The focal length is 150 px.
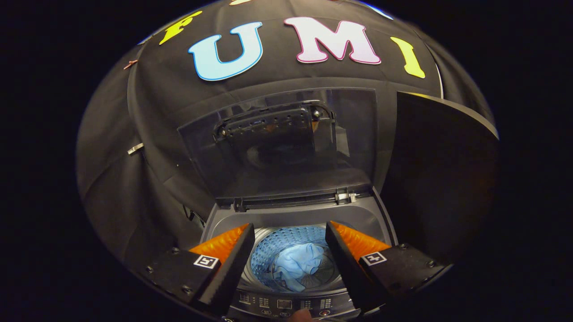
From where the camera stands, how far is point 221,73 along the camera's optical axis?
1.279 ft

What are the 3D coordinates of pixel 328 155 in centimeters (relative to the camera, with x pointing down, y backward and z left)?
(-2.2, -22.9, -6.1)

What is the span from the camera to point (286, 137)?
0.697 feet

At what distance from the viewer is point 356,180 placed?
256 millimetres

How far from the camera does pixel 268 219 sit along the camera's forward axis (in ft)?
0.915

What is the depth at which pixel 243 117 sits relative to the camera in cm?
20.1

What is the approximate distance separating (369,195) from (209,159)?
324 millimetres

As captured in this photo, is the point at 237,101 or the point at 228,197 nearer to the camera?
the point at 228,197

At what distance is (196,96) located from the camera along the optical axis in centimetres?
43.3

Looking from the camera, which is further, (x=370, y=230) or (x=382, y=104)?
(x=382, y=104)

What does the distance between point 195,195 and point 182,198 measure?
0.147 metres

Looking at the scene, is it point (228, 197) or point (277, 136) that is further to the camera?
point (228, 197)

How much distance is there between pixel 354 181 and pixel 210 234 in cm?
33.8

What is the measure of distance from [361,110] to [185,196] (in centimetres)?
106.4

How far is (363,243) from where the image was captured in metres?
0.090

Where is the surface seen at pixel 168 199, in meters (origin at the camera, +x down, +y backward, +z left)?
(0.251, -0.717, 0.832)

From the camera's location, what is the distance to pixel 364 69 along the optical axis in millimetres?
394
